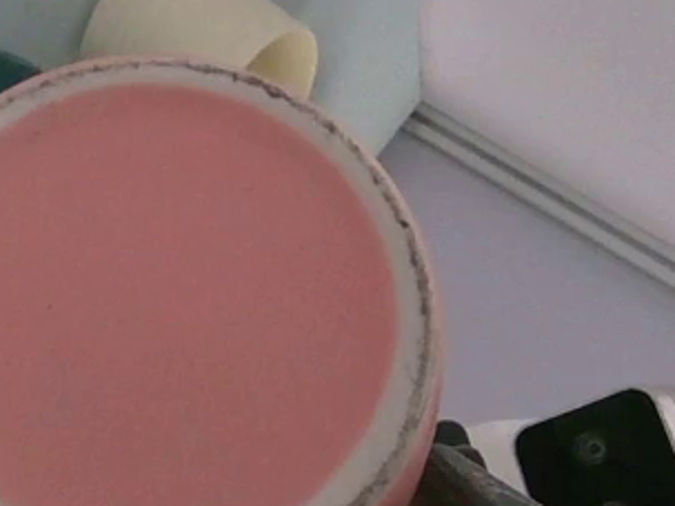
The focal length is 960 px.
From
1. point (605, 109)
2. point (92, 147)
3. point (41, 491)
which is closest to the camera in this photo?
point (41, 491)

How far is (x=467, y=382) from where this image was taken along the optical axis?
920mm

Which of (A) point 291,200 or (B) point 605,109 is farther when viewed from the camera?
(B) point 605,109

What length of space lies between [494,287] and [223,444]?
0.863 metres

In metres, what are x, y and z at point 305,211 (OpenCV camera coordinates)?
(-0.004, -0.005, 0.114)

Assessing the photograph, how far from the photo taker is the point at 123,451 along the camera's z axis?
9.7 centimetres

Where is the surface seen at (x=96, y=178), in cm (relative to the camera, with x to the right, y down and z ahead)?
(-2.9, -0.9, 11.2)

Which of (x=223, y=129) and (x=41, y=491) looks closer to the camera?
(x=41, y=491)

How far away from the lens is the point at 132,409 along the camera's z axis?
0.099 metres

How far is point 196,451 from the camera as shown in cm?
9.9

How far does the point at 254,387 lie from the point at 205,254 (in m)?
0.017

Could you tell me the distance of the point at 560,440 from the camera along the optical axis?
0.257 m

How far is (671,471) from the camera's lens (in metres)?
0.244

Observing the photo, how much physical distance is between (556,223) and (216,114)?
0.868 m

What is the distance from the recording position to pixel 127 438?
9.8cm

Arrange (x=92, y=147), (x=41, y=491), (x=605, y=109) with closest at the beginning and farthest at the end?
(x=41, y=491) < (x=92, y=147) < (x=605, y=109)

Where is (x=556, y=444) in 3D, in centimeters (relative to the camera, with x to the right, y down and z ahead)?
(5.5, 5.0, 25.7)

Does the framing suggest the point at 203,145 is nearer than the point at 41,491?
No

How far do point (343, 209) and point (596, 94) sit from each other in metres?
0.706

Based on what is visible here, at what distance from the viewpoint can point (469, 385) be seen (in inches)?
36.18

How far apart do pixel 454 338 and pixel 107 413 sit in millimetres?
849

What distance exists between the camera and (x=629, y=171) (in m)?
0.858

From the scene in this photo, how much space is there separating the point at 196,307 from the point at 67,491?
0.081 ft
